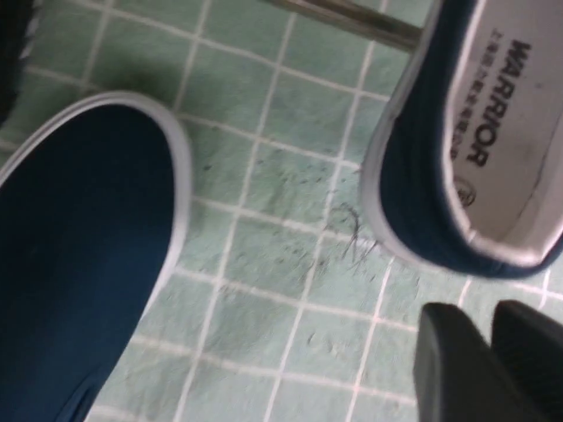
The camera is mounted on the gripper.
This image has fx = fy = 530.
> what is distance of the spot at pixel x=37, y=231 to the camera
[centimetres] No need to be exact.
22
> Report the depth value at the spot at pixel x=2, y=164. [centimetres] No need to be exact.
27
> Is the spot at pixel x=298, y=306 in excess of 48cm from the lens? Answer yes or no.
No
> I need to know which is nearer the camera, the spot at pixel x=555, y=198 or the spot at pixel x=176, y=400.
spot at pixel x=555, y=198
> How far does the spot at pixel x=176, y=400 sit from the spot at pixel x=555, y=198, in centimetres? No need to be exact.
21
